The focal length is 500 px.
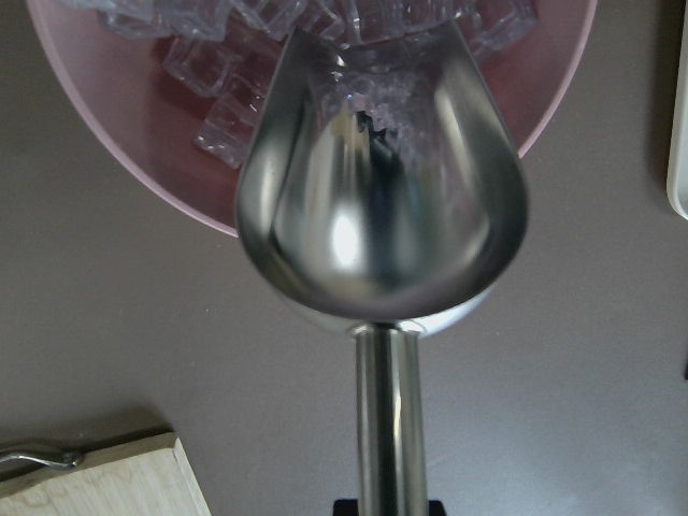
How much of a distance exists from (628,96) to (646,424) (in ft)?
0.88

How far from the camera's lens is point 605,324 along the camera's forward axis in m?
0.36

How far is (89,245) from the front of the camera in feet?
0.92

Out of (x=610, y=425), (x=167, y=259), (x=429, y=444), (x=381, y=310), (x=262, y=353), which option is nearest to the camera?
(x=381, y=310)

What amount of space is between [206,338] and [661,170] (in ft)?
1.03

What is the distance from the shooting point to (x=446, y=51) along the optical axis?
0.14 m

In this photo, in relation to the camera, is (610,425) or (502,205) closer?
(502,205)

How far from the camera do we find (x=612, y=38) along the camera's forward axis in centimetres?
28.6

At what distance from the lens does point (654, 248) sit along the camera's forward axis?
345 millimetres

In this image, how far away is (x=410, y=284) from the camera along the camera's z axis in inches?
4.62

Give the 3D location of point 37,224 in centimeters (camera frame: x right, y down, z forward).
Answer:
(-16.8, -1.8, 27.0)

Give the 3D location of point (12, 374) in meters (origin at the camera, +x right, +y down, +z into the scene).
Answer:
(-0.201, 0.072, 0.299)

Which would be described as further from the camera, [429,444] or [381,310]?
[429,444]

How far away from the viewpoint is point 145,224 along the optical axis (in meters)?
0.28

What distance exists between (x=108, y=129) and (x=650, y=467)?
487 millimetres

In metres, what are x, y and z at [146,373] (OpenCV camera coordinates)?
(-0.126, 0.074, 0.314)

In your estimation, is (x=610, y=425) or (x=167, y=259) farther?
(x=610, y=425)

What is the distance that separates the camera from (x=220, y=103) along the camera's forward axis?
0.782ft

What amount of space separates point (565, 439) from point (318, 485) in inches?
7.88

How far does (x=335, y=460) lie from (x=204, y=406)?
0.11 m

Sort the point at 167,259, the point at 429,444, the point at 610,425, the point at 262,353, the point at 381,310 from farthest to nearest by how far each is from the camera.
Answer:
the point at 610,425
the point at 429,444
the point at 262,353
the point at 167,259
the point at 381,310

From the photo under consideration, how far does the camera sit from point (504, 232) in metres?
0.13

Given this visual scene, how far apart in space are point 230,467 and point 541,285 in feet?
0.83
